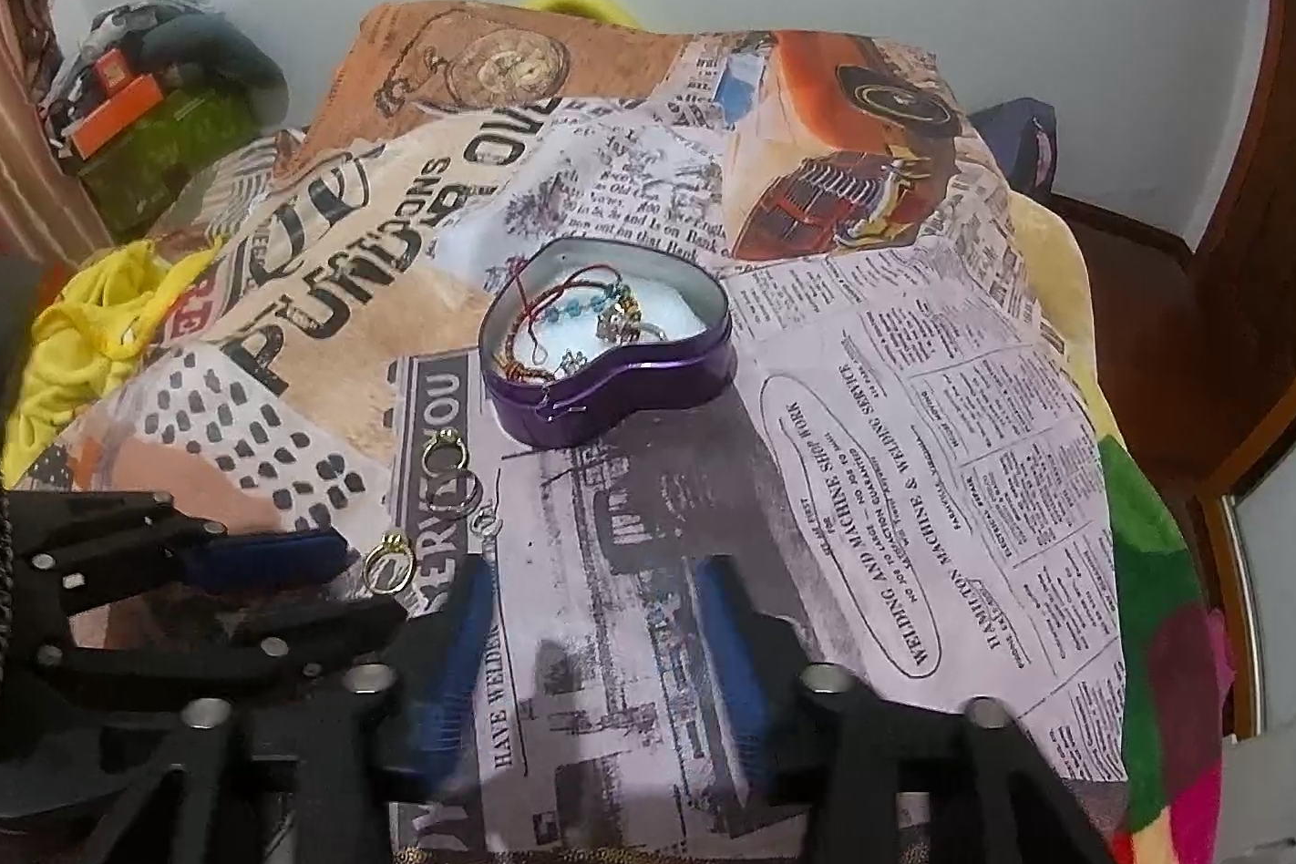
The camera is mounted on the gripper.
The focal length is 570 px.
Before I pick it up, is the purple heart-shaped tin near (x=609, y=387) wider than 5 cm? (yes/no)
yes
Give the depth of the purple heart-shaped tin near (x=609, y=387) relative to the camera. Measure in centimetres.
20.9
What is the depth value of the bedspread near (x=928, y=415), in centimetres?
19.6
